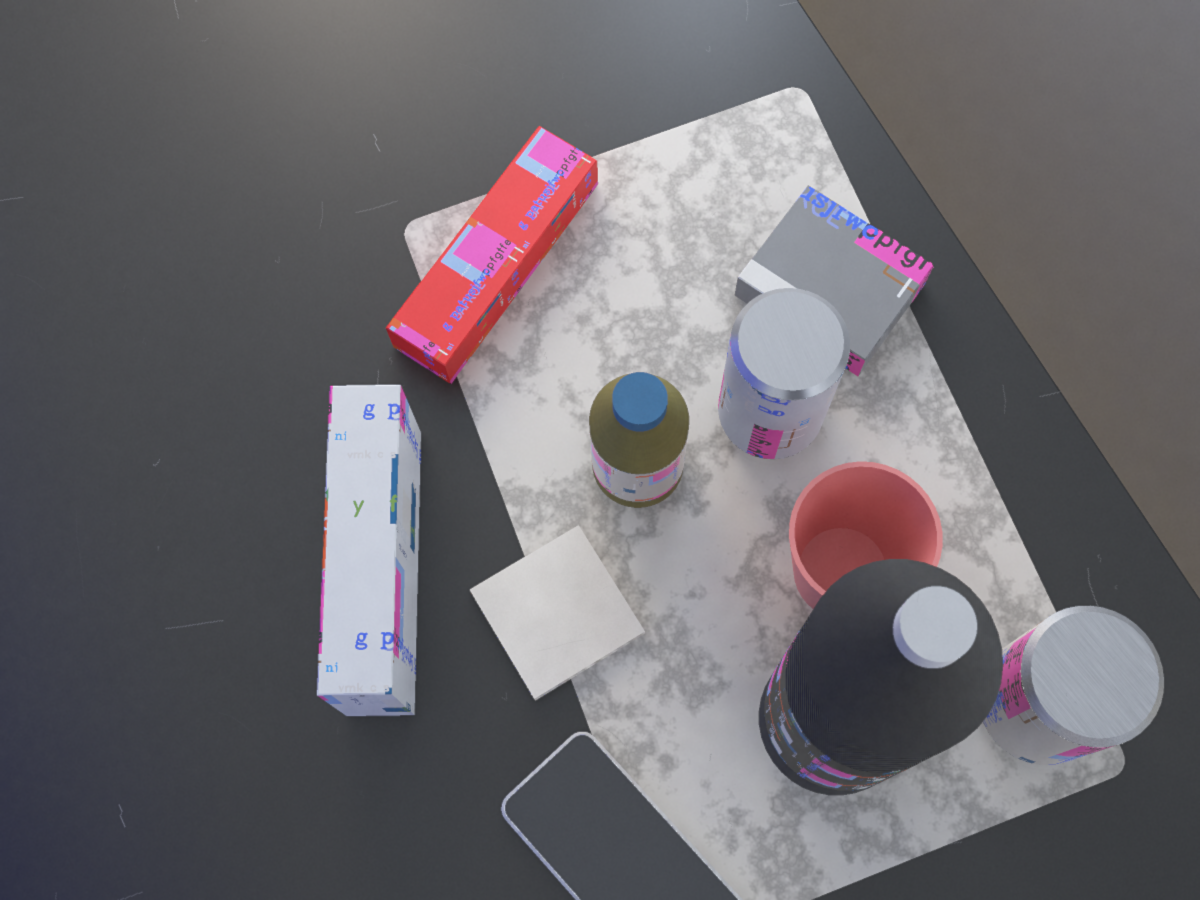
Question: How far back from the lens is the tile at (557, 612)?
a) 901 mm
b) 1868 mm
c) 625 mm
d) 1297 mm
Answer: a

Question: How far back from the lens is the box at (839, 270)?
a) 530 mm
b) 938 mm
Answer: b

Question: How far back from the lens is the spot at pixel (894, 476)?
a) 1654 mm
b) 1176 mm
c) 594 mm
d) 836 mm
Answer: d

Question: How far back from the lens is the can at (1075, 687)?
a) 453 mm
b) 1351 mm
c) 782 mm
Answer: c

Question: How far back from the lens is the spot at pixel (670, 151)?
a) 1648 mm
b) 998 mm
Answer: b

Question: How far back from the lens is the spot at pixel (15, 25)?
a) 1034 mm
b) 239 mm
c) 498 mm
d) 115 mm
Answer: a

